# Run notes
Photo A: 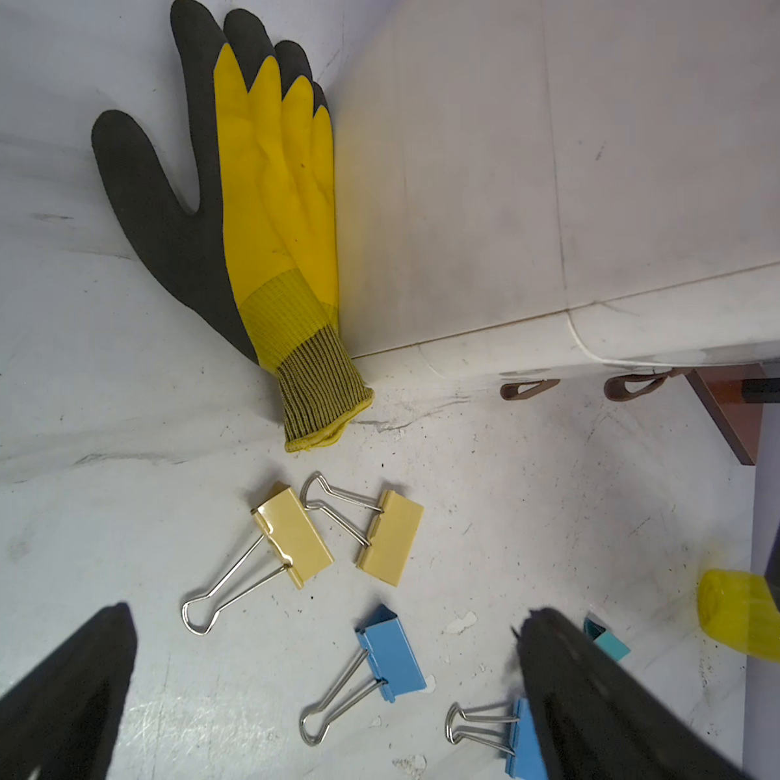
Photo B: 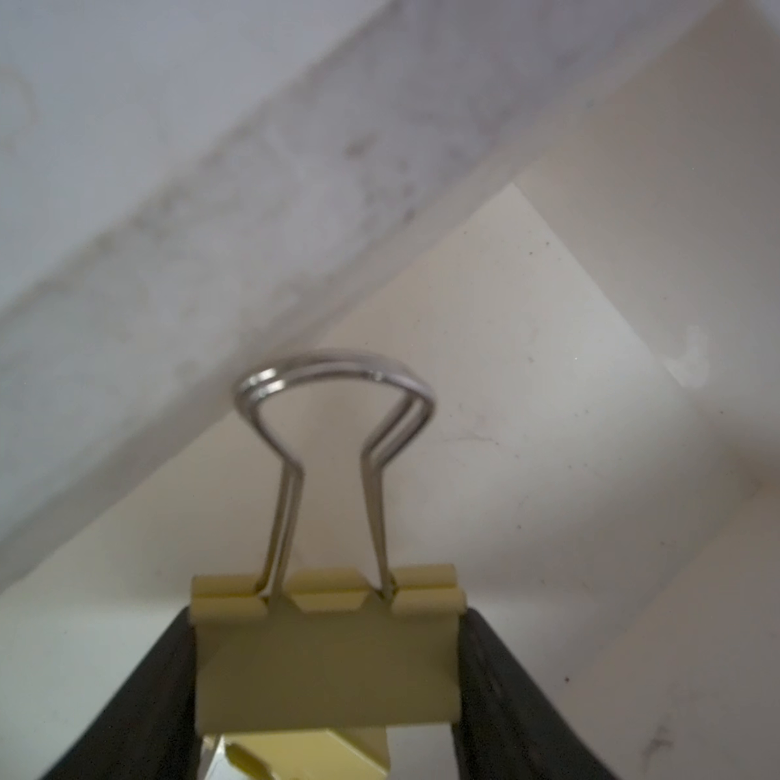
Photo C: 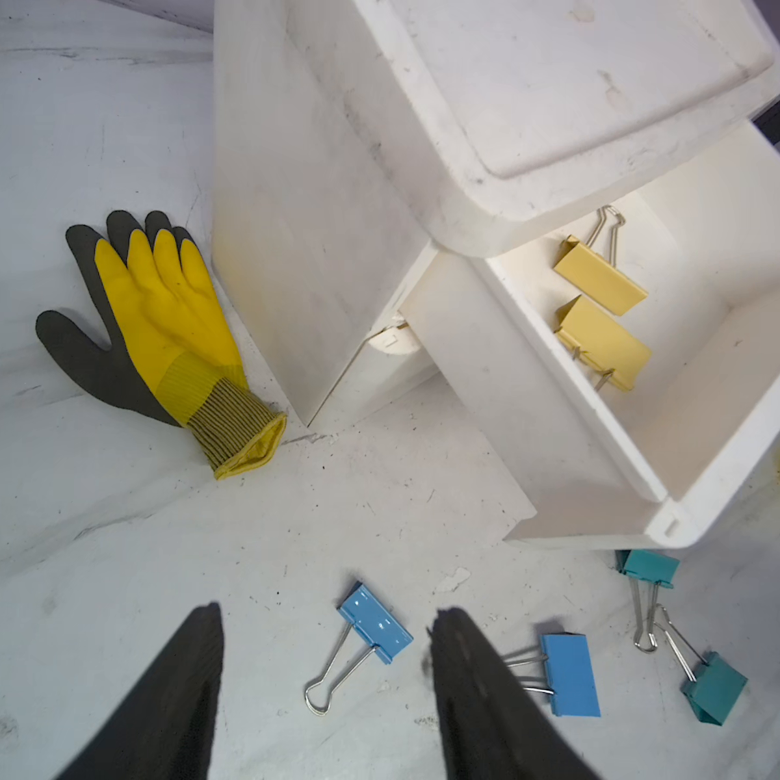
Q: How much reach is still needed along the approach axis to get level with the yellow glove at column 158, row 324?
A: Approx. 262 millimeters.
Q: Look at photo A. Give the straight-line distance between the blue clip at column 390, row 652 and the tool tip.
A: Approx. 216 millimeters.
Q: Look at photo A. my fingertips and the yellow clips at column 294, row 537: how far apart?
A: Approx. 155 millimeters.
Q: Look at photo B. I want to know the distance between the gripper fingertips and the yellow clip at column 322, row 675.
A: Approx. 9 millimeters.
